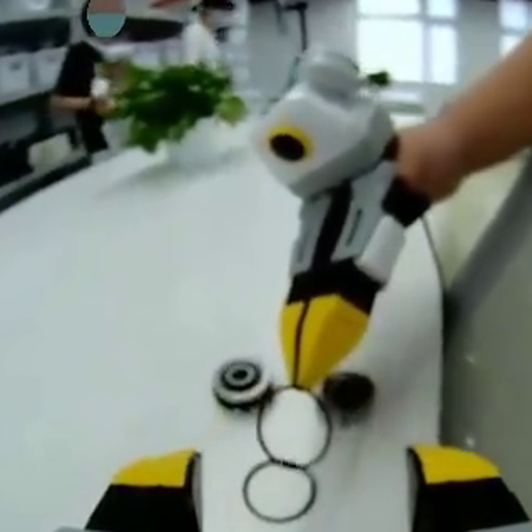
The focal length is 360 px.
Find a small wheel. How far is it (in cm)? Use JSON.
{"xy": [240, 385], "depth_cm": 24.1}
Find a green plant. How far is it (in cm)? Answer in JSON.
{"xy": [166, 101], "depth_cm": 71.1}
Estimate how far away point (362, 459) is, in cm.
20.7
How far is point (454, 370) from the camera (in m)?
0.31
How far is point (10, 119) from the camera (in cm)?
177.3
